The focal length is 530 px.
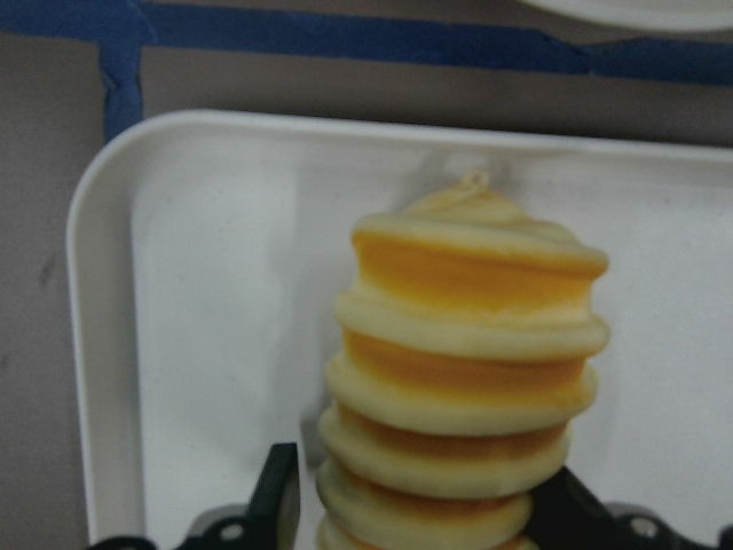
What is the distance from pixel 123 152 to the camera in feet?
0.410

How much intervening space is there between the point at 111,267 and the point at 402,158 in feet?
0.264

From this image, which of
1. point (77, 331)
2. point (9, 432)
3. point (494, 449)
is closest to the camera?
point (494, 449)

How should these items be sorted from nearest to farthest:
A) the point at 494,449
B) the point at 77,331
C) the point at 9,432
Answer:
the point at 494,449 → the point at 77,331 → the point at 9,432

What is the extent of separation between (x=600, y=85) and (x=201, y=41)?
0.326ft

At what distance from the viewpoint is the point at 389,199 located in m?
0.138

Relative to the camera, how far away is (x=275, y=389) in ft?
0.498

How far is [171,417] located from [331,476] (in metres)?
0.057

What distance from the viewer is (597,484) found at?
0.526 feet

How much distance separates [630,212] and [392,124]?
0.218 ft

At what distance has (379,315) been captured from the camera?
109 millimetres

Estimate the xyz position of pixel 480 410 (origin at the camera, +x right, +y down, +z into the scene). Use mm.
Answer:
(22, 27, 105)

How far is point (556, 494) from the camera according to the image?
124 mm

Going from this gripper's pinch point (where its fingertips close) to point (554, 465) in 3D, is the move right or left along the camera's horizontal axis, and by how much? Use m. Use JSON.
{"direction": "right", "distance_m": 0.029}

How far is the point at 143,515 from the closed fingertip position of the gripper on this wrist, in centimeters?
8.2

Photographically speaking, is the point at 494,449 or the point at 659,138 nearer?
the point at 494,449

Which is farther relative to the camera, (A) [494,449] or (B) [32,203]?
(B) [32,203]

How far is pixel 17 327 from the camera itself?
14.9 cm

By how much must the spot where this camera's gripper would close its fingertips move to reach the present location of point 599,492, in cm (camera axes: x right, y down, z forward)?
(5.8, 0.8, 0.1)

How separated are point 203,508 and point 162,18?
137 millimetres

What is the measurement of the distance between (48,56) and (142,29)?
0.025 metres

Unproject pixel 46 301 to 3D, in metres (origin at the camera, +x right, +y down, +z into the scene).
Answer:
(-0.089, 0.007, 0.147)

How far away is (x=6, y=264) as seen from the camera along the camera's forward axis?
14.4 centimetres

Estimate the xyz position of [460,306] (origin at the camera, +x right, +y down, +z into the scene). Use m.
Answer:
(0.018, 0.006, 0.105)

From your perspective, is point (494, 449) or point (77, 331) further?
point (77, 331)

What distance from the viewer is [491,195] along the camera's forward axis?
121mm
